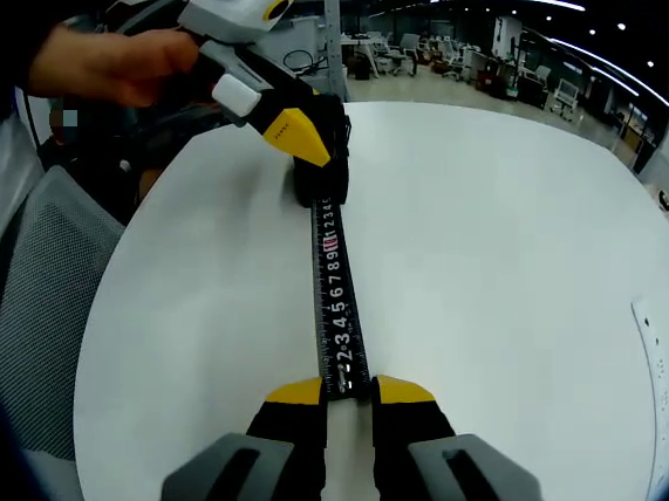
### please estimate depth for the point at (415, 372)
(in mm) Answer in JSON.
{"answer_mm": 122}

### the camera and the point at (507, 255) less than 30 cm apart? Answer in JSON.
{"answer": true}

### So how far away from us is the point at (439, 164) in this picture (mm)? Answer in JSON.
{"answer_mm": 247}

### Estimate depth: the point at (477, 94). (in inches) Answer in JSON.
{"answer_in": 111.1}

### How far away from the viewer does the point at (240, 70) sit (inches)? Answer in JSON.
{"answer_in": 5.0}

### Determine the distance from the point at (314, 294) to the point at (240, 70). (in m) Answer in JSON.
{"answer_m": 0.160}

